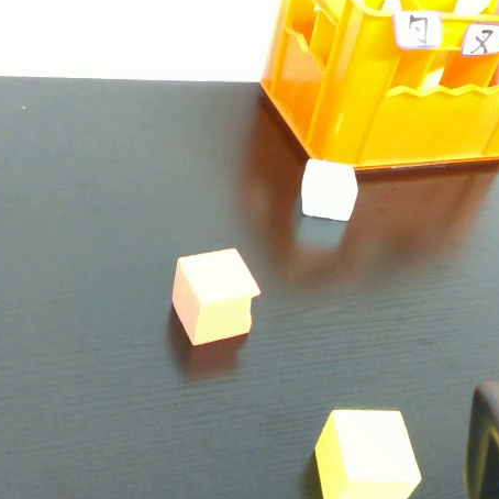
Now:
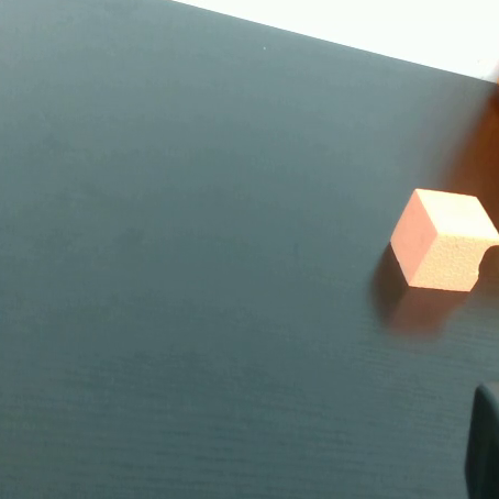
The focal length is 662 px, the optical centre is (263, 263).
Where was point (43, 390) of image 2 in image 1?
out of view
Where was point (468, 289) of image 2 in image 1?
[247, 331]
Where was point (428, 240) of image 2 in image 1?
[195, 308]
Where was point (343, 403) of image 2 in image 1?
[141, 496]
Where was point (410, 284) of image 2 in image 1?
[194, 343]
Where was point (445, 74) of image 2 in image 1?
[213, 84]
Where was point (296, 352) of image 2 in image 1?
[92, 458]
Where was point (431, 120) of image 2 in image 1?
[203, 146]
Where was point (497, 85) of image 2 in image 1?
[261, 86]
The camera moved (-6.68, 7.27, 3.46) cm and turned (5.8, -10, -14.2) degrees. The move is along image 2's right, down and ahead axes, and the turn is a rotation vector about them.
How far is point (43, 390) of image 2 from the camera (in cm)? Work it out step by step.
Match in image 1: out of view, so can't triangulate
Depth ≈ 24.9 cm
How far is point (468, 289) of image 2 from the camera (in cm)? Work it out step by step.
Match in image 1: (247, 331)
Lens distortion: small
Corrected for the turn = (247, 331) rotated by (-5.8, 10, 14.2) degrees = (338, 408)
Disparity in x = 338 - 468 = -130 px
Pixels from centre = 338 - 263 = 75 px
Depth = (focal length × move right - pixels from centre × move ahead) / disparity = (662 × (-6.68) - 75 × 3.46) / (-130) = (-4422.16 - 259.5) / (-130) = -4681.66 / (-130) = 36.0 cm
